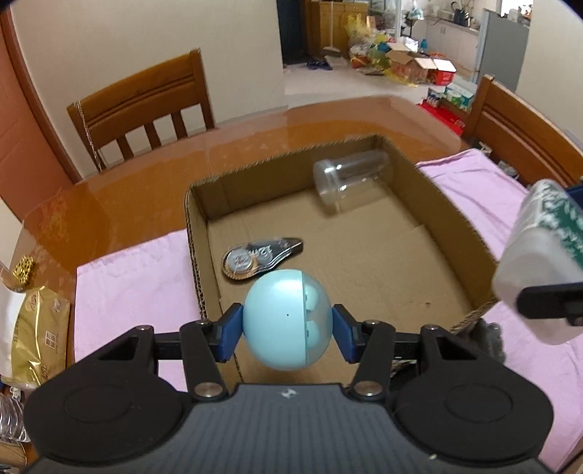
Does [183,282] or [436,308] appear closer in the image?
[436,308]

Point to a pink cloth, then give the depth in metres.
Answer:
(120,288), 0.286 metres

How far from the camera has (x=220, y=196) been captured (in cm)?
30.4

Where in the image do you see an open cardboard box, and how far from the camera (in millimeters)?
(449, 207), 236 millimeters

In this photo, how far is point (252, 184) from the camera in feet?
1.021

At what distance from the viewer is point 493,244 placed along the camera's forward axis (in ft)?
0.935

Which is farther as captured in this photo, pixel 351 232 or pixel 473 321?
pixel 351 232

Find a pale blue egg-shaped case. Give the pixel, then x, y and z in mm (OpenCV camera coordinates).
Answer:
(288, 320), at (0, 37, 132)

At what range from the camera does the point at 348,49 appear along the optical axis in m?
2.902

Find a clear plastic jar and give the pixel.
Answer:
(351, 181)

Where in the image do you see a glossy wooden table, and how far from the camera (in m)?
[145, 171], 0.427 m

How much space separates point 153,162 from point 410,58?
9.764ft

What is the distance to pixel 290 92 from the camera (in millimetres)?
2298

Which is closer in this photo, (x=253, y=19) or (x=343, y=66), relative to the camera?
(x=253, y=19)

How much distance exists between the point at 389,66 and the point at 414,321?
11.041 ft

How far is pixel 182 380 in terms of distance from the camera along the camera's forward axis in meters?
0.223

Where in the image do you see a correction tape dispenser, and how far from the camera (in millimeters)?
(260, 257), 272 millimeters

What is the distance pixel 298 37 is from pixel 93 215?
3.955 meters

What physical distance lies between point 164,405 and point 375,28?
4132mm

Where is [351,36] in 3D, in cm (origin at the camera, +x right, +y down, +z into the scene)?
(82.4, -273.2, 269.8)

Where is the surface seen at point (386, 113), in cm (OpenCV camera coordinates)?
(20.6, -27.7, 49.5)

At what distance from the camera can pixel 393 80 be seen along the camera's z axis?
2.494 metres

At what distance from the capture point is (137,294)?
281 mm
